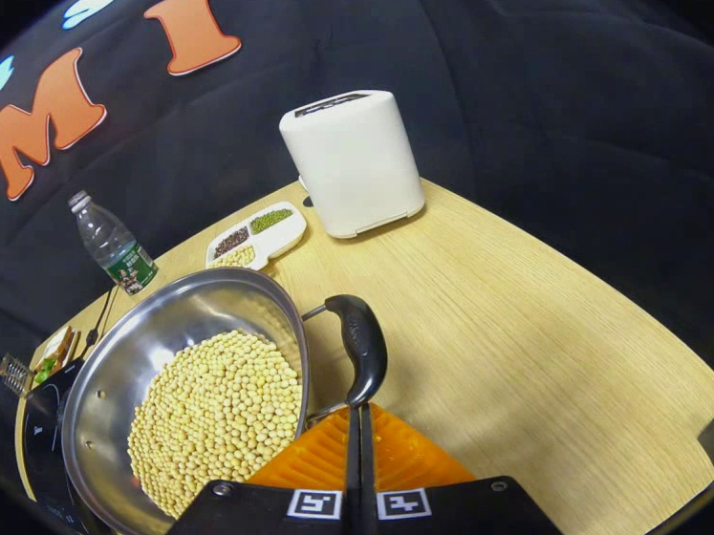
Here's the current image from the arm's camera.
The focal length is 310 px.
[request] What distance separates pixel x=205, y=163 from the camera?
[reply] 565 mm
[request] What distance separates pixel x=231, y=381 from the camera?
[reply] 223 mm
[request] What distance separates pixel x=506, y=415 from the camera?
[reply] 146 mm
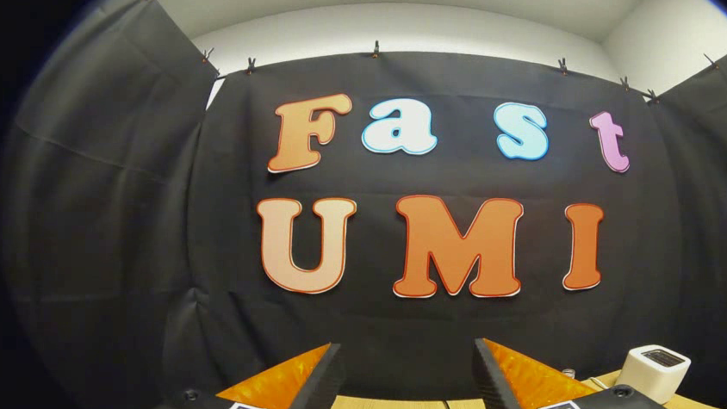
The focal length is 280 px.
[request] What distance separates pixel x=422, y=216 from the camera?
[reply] 706 mm
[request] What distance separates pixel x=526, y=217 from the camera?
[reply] 641 mm
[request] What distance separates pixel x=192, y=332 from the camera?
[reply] 645 mm
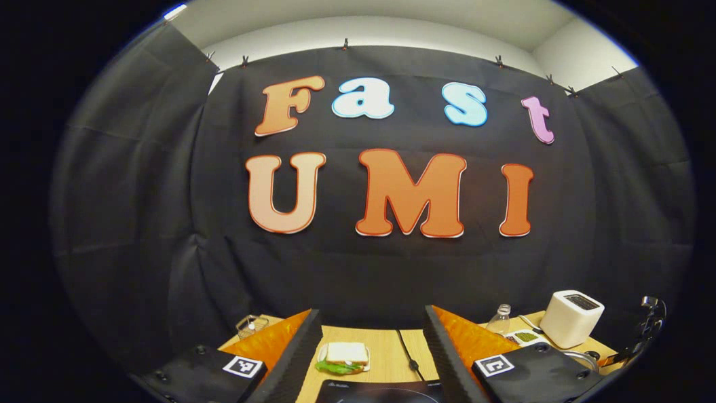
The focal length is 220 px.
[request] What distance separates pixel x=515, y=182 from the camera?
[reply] 616 mm
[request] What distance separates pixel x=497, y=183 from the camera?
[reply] 624 mm
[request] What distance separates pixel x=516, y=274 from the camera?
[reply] 591 mm
